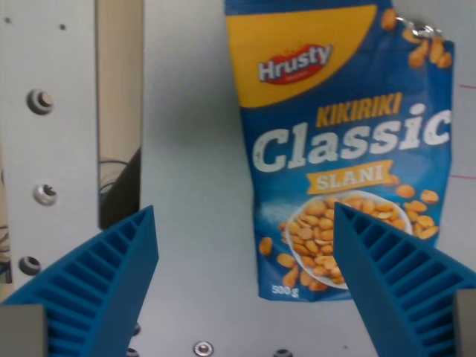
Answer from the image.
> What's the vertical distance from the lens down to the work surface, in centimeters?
31.5
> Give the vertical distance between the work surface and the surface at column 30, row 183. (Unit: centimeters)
0.0
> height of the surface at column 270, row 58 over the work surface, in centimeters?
3.4
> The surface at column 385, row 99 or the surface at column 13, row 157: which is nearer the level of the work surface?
surface at column 13, row 157
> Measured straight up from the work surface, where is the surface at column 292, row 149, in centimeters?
3.4
